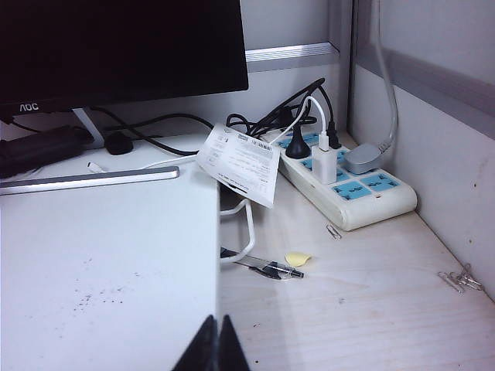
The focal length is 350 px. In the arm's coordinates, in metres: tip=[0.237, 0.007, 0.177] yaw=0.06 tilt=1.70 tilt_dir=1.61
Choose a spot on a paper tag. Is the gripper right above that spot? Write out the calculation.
Paper tag: pixel (240, 164)
Where the gripper would land: below the image
Offset right in the image ≈ -0.020 m
Offset up in the image ≈ 0.349 m
Image right, in the arm's axes = (cos(yaw), sin(yaw)) = (cos(0.06), sin(0.06)) = (0.998, 0.060)
Image up, in the arm's axes = (-sin(yaw), cos(yaw)) = (-0.060, 0.998)
Move = offset right · image right + offset up · image up = -0.020 · (0.998, 0.060) + 0.349 · (-0.060, 0.998) = (-0.041, 0.347) m
Target = tip + move = (0.237, 0.007) + (-0.041, 0.347) = (0.196, 0.354) m
Distance to move = √((-0.041)² + 0.347²) = 0.349 m
Lined up (within 0.02 m)? 0.349 ≥ 0.02, so no
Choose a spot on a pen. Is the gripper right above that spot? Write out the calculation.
Pen: pixel (267, 268)
Where the gripper would land: below the image
Offset right in the image ≈ 0.004 m
Offset up in the image ≈ 0.221 m
Image right, in the arm's axes = (cos(yaw), sin(yaw)) = (cos(0.06), sin(0.06)) = (0.998, 0.060)
Image up, in the arm's axes = (-sin(yaw), cos(yaw)) = (-0.060, 0.998)
Move = offset right · image right + offset up · image up = 0.004 · (0.998, 0.060) + 0.221 · (-0.060, 0.998) = (-0.009, 0.221) m
Target = tip + move = (0.237, 0.007) + (-0.009, 0.221) = (0.228, 0.228) m
Distance to move = √((-0.009)² + 0.221²) = 0.221 m
Lined up (within 0.02 m)? 0.221 ≥ 0.02, so no
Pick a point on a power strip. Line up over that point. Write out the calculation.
Power strip: pixel (348, 182)
Where the gripper would land: below the image
Offset right in the image ≈ 0.110 m
Offset up in the image ≈ 0.324 m
Image right, in the arm's axes = (cos(yaw), sin(yaw)) = (cos(0.06), sin(0.06)) = (0.998, 0.060)
Image up, in the arm's axes = (-sin(yaw), cos(yaw)) = (-0.060, 0.998)
Move = offset right · image right + offset up · image up = 0.110 · (0.998, 0.060) + 0.324 · (-0.060, 0.998) = (0.090, 0.330) m
Target = tip + move = (0.237, 0.007) + (0.090, 0.330) = (0.327, 0.337) m
Distance to move = √(0.090² + 0.330²) = 0.342 m
Lined up already (within 0.02 m)? 0.342 ≥ 0.02, so no
